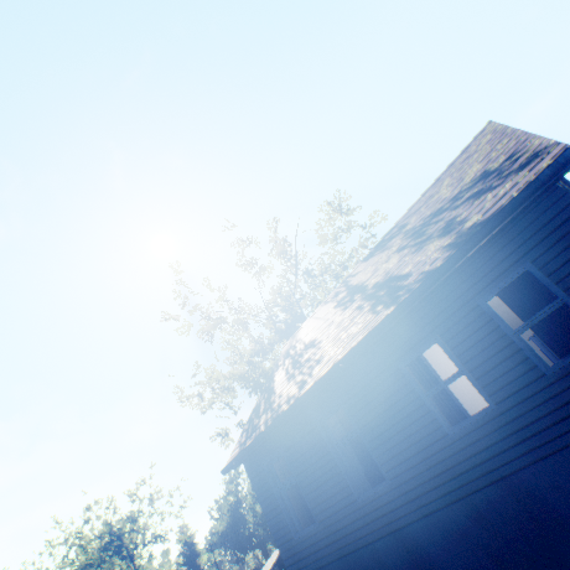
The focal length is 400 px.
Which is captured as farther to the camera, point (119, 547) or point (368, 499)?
point (119, 547)

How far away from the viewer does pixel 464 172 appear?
11.2 m

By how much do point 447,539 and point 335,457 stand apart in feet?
8.93

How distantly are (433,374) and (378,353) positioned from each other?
45.2 inches

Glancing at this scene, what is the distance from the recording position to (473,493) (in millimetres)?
7329

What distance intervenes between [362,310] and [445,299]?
2732mm

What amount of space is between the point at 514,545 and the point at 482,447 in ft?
5.13

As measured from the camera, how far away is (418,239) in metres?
10.5

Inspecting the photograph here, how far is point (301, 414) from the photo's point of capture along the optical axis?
404 inches

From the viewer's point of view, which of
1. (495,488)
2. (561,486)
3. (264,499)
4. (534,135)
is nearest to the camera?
(561,486)

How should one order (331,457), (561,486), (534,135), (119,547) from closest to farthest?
(561,486) < (534,135) < (331,457) < (119,547)

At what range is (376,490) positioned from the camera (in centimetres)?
862

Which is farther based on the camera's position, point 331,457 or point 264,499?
point 264,499

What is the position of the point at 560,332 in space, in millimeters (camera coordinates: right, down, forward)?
(4534, 829, 7040)

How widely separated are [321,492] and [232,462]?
3.03m

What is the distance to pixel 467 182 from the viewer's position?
33.5ft

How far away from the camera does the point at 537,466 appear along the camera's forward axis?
22.1 ft

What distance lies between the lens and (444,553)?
7.57m

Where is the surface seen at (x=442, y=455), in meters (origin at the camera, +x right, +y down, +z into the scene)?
(2.98, 3.29, 7.76)

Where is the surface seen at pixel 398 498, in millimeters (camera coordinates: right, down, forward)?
(2311, 4463, 8283)

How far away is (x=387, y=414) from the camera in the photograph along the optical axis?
28.3 feet

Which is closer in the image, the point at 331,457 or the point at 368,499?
the point at 368,499

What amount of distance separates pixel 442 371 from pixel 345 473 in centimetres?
445
